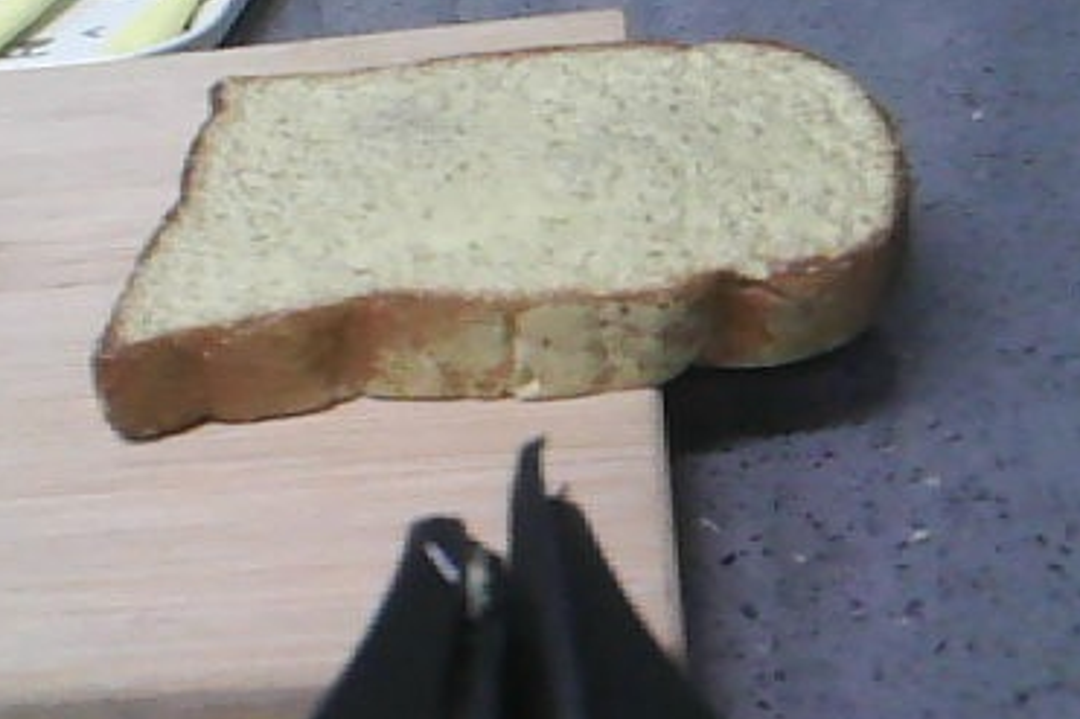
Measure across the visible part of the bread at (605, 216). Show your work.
Actual span: about 13.8 cm
Edges: (138, 262), (906, 187)
Span in pixels = sqrt((906 - 138)^2 + (262 - 187)^2) = 772 px
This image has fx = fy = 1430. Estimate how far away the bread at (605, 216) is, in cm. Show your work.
Depth = focal length * actual span / span in pixels = 1430 * 13.8 / 772 = 25.6 cm
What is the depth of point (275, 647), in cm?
19.6
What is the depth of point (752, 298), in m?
0.23
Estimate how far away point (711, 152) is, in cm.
27.2
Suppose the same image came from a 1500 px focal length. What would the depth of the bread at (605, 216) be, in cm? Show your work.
Depth = focal length * actual span / span in pixels = 1500 * 13.8 / 772 = 26.8 cm
